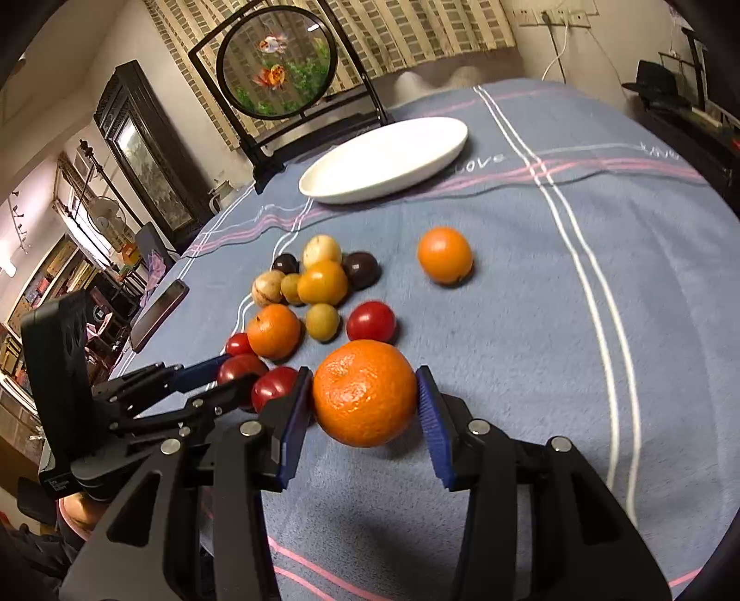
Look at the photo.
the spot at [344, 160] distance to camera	44.5 centimetres
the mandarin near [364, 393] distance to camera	9.9 centimetres
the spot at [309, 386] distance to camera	11.0 centimetres
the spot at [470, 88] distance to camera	52.1 centimetres
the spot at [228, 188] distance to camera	107.1 centimetres
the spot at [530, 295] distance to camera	15.7 centimetres
